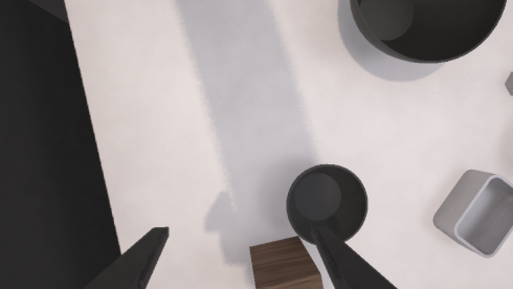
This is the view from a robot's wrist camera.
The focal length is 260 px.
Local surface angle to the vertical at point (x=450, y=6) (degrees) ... 34 deg
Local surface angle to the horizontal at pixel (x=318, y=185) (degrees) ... 0 deg
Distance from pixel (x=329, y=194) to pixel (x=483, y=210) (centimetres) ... 21.2 centimetres
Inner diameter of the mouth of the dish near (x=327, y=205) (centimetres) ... 9.1 centimetres
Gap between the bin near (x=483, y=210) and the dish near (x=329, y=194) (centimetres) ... 11.4 centimetres
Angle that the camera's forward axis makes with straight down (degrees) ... 8 deg
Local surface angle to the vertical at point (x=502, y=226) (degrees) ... 0 deg
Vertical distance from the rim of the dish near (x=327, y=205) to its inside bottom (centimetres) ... 3.4 centimetres
